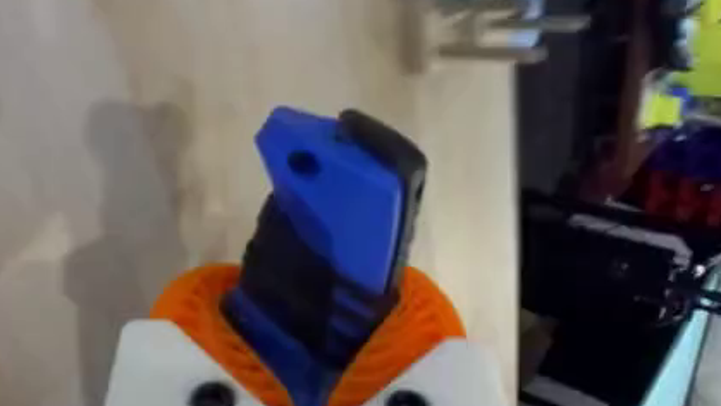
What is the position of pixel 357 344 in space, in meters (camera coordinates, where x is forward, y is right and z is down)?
(0.157, -0.001, 0.036)

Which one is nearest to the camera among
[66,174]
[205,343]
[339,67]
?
[205,343]

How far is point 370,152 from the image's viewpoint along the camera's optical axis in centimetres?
15.5

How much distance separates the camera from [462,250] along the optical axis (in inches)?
19.29

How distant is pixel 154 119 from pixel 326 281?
111mm

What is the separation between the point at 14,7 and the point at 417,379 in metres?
0.156

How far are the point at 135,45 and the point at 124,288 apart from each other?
8.9 cm

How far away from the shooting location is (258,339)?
6.27 inches

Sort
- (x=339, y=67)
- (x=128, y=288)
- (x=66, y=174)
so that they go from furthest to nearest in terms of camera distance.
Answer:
(x=339, y=67), (x=128, y=288), (x=66, y=174)

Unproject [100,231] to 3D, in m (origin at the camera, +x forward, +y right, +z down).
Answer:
(0.217, -0.093, 0.010)

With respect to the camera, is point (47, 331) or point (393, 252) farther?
point (47, 331)

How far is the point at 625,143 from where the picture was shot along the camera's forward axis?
1284mm

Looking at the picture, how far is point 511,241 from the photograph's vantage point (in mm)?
578

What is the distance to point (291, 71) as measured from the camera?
28.8 centimetres

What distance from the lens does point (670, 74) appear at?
1.281 meters

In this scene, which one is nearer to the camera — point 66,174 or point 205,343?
point 205,343

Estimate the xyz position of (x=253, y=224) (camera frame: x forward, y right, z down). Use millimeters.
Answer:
(285, -49, 10)

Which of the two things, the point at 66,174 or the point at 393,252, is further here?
the point at 66,174

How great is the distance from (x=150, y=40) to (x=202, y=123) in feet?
0.128

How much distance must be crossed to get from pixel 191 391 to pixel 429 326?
0.197 feet

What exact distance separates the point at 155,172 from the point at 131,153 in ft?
0.044

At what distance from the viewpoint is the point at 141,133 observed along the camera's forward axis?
22.5cm

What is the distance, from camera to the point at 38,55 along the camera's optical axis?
18.8 cm
